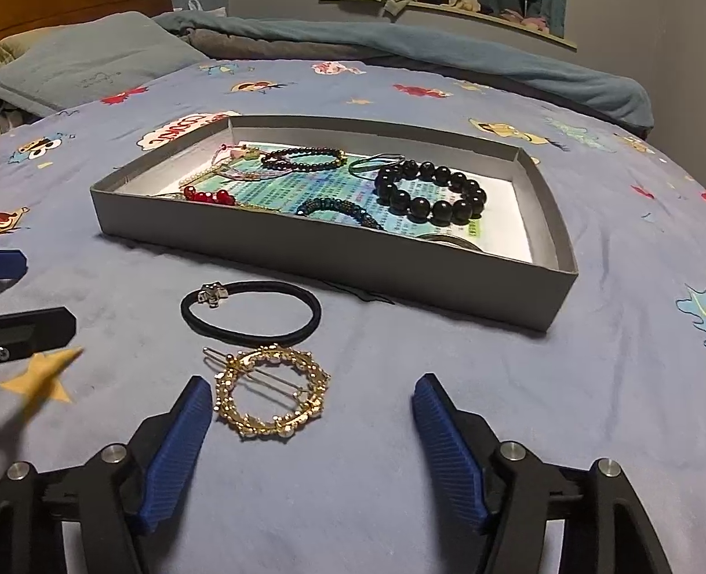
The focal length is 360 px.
The camera sees the point at (361, 537) at a depth of 8.4 cm.
Depth comparison of the point at (428, 435) and the point at (500, 233): the farther is the point at (500, 233).
Of the pair the point at (491, 93) and the point at (141, 294), the one farther out is the point at (491, 93).
The depth of the point at (177, 4) is 129.8 cm.
Looking through the camera, the point at (288, 374) is about 12.6 cm away.
The distance from the point at (428, 435) to the point at (491, 93) is 94.5 cm.
The real-world distance between the point at (288, 374) and the point at (177, 4) is approximately 215.1 cm.
